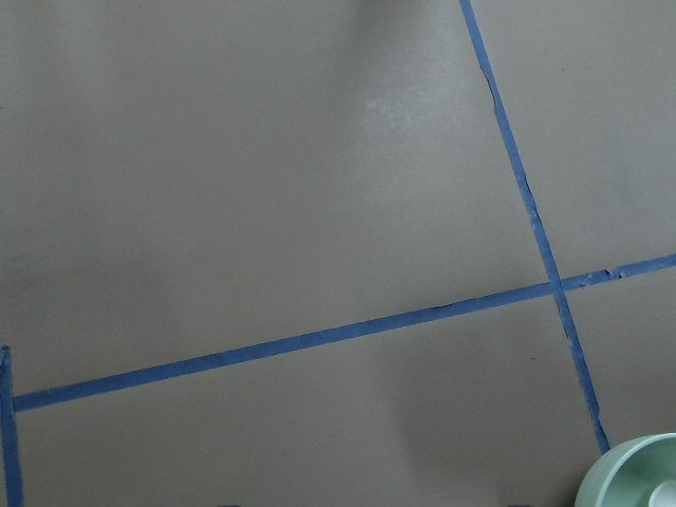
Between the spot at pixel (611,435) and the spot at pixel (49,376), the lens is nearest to the spot at pixel (49,376).
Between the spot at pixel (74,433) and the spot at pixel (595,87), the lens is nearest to the spot at pixel (74,433).
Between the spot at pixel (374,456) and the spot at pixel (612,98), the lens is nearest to the spot at pixel (374,456).
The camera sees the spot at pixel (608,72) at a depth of 45 centimeters.
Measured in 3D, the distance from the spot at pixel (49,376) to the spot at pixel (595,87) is 50 centimeters.
